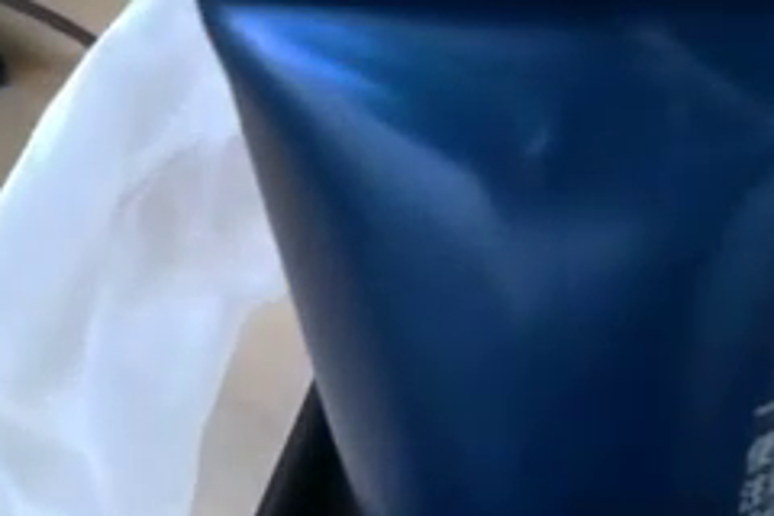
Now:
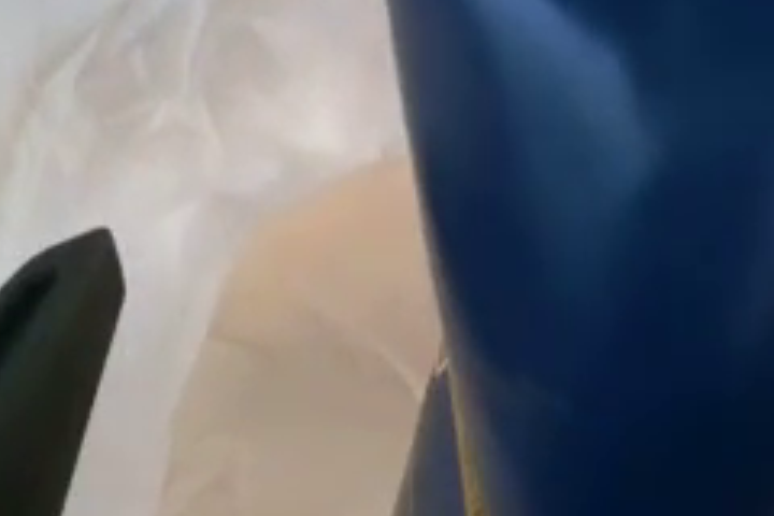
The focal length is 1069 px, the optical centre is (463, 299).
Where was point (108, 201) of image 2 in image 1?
[172, 286]
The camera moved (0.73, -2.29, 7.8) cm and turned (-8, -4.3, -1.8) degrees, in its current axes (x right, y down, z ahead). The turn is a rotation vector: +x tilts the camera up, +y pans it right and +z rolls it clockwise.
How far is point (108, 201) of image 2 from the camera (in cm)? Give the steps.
In image 1: (172, 286)
Lens distortion: small
Without the rotation = (172, 286) rotated by (8, 4.3, 1.8) degrees = (257, 129)
Shift in x = 257 - 108 = 149 px
Pixels from centre = 257 - 463 = -206 px
Depth = (focal length * move right - pixels from centre * move ahead) / shift = (1069 * 0.73 - (-206) * 7.8) / 149 = (780.37 - (-1606.8)) / 149 = 2387.17 / 149 = 16.0 cm
